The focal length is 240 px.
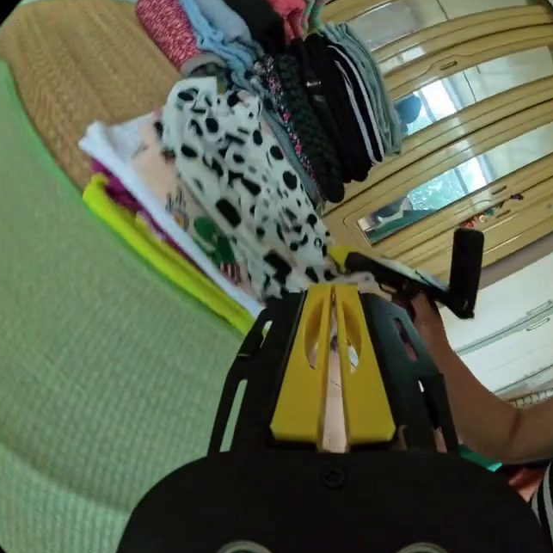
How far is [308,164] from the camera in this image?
497mm

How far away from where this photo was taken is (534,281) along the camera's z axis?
761 millimetres

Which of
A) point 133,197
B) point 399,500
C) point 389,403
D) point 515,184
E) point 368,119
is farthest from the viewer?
point 515,184

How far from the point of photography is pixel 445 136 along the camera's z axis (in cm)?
65.8

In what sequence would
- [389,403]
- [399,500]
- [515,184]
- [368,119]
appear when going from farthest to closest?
[515,184] → [368,119] → [389,403] → [399,500]

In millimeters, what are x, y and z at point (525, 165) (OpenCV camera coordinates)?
(978, -504, 575)

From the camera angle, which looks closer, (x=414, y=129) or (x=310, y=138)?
(x=310, y=138)

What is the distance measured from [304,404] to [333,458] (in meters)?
0.021

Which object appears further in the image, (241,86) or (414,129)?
(414,129)

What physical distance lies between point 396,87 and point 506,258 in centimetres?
95.7

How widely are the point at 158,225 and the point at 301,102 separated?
0.419 metres

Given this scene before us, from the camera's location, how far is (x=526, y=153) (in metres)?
0.548

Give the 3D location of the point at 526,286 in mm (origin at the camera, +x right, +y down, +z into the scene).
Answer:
(1274, 25, 796)

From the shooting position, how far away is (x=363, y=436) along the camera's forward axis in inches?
2.15

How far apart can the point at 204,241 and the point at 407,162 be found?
0.848m

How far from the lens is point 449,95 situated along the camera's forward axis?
568 mm

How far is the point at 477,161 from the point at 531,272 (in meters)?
0.657

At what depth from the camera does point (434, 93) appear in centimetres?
58.5

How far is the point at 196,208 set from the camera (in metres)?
0.245

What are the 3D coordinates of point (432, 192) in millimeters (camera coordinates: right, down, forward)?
(596, -352, 793)

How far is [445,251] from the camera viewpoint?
902 mm

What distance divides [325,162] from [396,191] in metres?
0.508

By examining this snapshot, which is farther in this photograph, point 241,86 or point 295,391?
point 241,86
